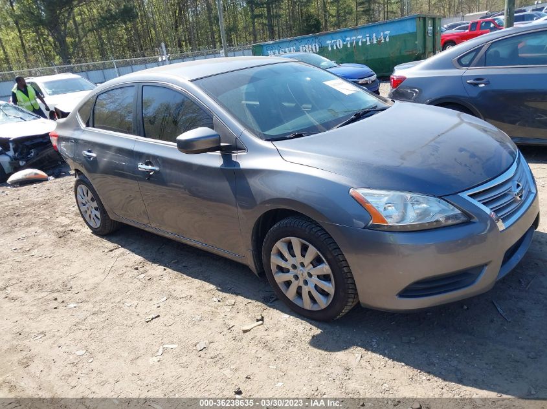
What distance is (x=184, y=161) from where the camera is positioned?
3.56m

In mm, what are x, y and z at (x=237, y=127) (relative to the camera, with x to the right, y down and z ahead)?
(-266, -565, 3268)

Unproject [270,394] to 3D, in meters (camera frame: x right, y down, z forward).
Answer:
(-0.02, 1.08, 2.54)

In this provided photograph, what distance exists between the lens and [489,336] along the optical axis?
2713 mm

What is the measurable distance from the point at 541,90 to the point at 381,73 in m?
14.1

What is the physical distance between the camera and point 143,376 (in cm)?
284

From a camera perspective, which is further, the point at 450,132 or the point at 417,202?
the point at 450,132

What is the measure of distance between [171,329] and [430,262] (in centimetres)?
190

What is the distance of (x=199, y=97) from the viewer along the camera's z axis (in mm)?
3498

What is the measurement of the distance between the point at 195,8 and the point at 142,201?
186 ft

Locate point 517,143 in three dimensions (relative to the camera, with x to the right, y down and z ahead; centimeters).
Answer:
(303, -76, 553)

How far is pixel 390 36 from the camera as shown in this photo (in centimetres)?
1747

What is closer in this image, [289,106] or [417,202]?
[417,202]

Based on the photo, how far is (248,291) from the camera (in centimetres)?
363

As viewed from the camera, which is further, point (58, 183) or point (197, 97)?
point (58, 183)

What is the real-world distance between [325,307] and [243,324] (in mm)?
655

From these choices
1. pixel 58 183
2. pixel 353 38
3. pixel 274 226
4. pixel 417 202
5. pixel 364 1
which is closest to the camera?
pixel 417 202

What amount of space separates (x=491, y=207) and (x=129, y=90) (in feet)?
10.7

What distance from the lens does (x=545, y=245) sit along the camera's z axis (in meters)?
3.56

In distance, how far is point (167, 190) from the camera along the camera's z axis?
12.3 feet

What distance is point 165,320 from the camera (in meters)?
3.40

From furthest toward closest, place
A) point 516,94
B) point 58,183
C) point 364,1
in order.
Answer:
point 364,1 → point 58,183 → point 516,94

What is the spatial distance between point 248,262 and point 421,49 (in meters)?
16.4
